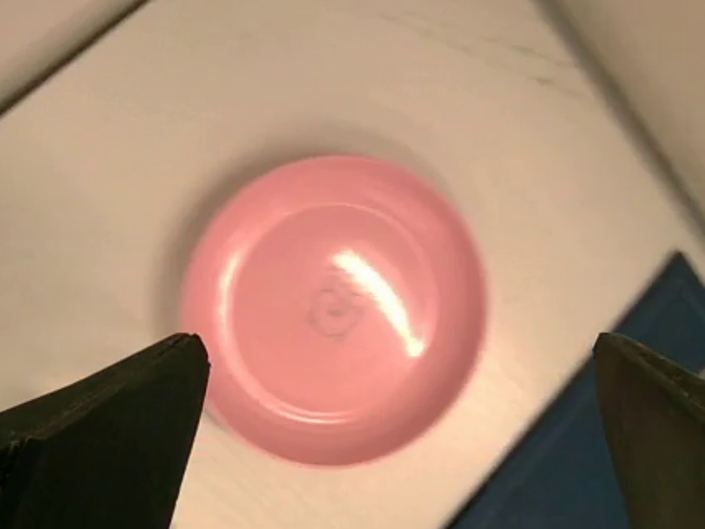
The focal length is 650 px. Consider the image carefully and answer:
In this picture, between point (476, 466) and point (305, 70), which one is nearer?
point (305, 70)

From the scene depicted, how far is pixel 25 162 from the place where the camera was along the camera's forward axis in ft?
1.271

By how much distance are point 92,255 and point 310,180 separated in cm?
13.7

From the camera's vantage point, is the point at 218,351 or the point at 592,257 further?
the point at 592,257

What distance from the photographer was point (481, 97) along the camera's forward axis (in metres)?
0.465

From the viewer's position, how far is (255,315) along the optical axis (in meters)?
0.426

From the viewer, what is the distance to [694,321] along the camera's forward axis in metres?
0.533

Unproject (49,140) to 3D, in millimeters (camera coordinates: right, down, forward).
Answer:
(-172, -71, 390)

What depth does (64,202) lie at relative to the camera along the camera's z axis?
0.394 meters

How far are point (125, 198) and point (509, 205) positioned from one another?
10.30 inches

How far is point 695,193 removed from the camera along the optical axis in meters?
0.512

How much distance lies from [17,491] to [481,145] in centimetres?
42.1

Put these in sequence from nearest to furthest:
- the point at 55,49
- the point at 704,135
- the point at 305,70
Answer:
1. the point at 55,49
2. the point at 305,70
3. the point at 704,135

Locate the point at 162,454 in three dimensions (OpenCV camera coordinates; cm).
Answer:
(-3.6, 3.7, 12.9)

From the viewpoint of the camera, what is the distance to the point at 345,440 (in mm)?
442

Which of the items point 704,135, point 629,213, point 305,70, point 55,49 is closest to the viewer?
point 55,49

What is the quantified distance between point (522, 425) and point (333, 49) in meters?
0.307

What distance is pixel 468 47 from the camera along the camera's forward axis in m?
0.460

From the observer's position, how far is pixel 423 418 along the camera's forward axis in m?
0.449

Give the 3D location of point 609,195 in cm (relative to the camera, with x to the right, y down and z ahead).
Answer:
(20.6, -5.6, 50.2)

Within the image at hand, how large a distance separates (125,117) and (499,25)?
10.40 inches

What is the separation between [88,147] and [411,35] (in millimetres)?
219

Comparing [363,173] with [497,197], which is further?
[497,197]
